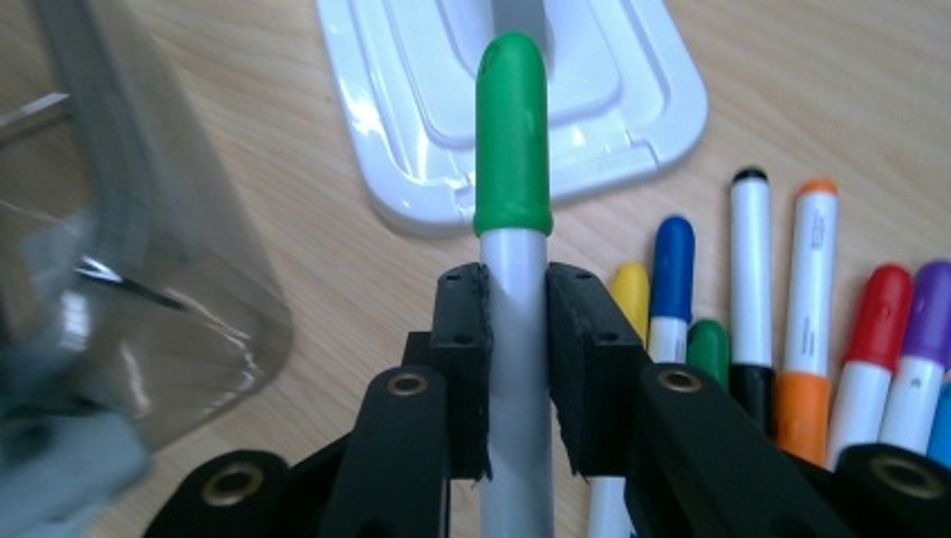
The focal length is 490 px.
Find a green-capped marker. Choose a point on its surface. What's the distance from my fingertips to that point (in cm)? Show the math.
Where the fingertips would meet: pixel (513, 297), depth ≈ 11.2 cm
Green-capped marker: pixel (512, 207), depth ≈ 10.3 cm
Ahead = object depth - fingertip depth = 10.3 - 11.2 = -0.9 cm
Right of the fingertips ≈ -0.1 cm
Down from the fingertips ≈ -2.0 cm
Straight-line distance = √(ahead² + right² + down²) = √((-0.9)² + (-0.1)² + (-2.0)²) = 2.2 cm
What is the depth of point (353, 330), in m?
0.21
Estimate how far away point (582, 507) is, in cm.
18.7
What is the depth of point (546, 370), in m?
0.10
